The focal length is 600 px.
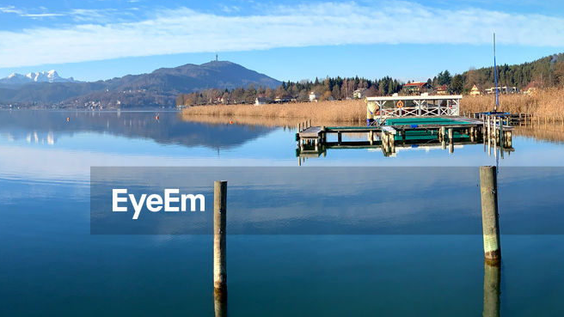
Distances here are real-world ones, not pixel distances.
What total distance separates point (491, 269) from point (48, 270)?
1114 centimetres

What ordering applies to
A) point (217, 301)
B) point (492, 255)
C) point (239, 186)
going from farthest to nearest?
point (239, 186) → point (492, 255) → point (217, 301)

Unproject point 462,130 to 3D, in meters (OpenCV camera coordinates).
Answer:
(16.02, -2.44, 54.63)

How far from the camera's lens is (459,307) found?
12490mm

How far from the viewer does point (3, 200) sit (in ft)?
81.2

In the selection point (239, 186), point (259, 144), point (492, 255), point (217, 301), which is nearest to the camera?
point (217, 301)

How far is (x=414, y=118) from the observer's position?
55.3 meters

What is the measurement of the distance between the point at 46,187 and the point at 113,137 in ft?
144

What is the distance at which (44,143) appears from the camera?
189 ft

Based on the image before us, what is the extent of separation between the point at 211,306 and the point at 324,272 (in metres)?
3.40

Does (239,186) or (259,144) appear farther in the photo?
(259,144)

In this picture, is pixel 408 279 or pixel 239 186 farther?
pixel 239 186

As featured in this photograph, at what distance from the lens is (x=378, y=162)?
123 ft

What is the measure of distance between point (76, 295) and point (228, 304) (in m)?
3.60

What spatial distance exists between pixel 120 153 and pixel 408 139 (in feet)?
80.7

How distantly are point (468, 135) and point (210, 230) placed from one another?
4036cm

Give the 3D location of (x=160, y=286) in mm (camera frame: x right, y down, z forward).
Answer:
(-2883, 3033, 13852)

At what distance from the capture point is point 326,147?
48483 millimetres

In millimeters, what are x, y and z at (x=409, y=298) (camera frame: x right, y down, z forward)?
(2771, 3069, 13010)

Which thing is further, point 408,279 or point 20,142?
point 20,142

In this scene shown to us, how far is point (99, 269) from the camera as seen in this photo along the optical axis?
15257 mm

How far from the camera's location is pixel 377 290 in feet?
44.3

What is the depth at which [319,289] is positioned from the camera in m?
13.6
